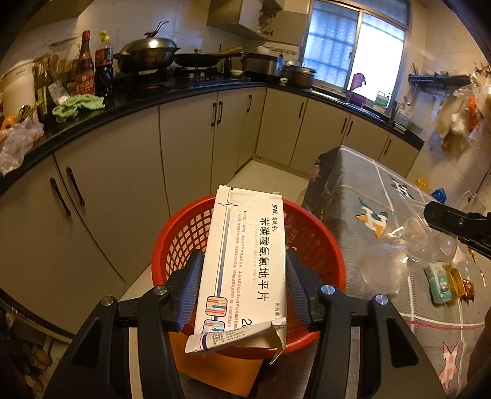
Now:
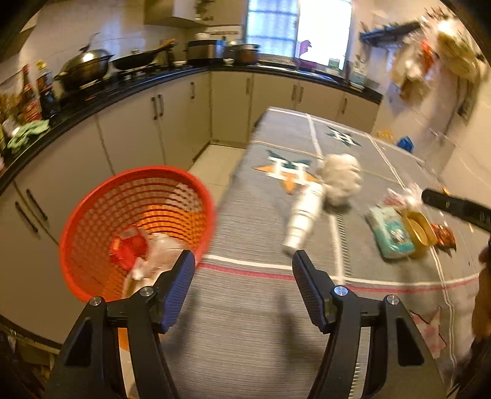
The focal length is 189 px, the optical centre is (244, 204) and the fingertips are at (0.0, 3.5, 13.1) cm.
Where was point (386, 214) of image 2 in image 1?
[438, 269]
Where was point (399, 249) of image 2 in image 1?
[444, 297]
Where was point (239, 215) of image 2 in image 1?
[355, 262]
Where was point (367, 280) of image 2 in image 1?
[424, 318]
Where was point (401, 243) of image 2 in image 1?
[445, 292]
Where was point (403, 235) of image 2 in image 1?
[446, 286]
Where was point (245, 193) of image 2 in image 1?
[354, 241]
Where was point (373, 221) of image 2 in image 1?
[430, 274]
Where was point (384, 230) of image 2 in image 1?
[436, 282]
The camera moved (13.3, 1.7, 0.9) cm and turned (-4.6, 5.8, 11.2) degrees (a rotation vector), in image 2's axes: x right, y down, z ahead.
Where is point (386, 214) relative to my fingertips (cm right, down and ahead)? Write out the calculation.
Match in image 1: (438, 269)
Lens distortion: too large to triangulate
Depth by eye ≈ 20.4 cm
Right of the camera ≈ 19.5 cm
Down from the camera ≈ 1.5 cm
Offset = (right, down, depth) - fingertips = (19.5, 1.5, 20.4) - (0.0, 3.5, 13.1) = (19.5, -2.0, 7.3) cm
If I closed now, would that point be between the fingertips? no
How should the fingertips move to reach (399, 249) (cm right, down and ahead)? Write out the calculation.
Match in image 1: (444, 297)
Lens distortion: too large to triangulate
Depth by eye ≈ 16.7 cm
Right of the camera ≈ 19.0 cm
Down from the camera ≈ 5.5 cm
Offset = (right, down, depth) - fingertips = (19.0, 5.5, 16.7) - (0.0, 3.5, 13.1) = (19.0, 2.0, 3.6) cm
If I closed now, would that point be between the fingertips? no
